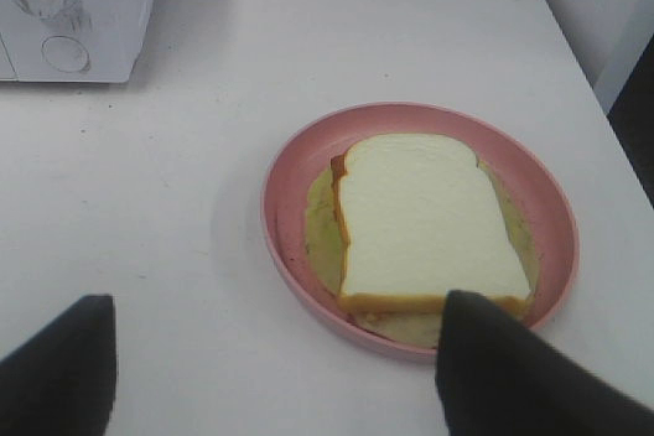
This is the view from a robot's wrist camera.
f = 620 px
Input: how far ahead of the gripper tips is the pink plate at (285, 195) along its axis
Use centimeters.
Output: 31.1 centimetres
Input: Tell me the sideways offset of the sandwich at (426, 221) relative to the end effector. Use centimeters.
Output: 9.8 centimetres to the right
Input: What's the forward offset of the sandwich at (426, 221) from the fingertips along the tool axis? Use centimeters.
Output: 24.5 centimetres
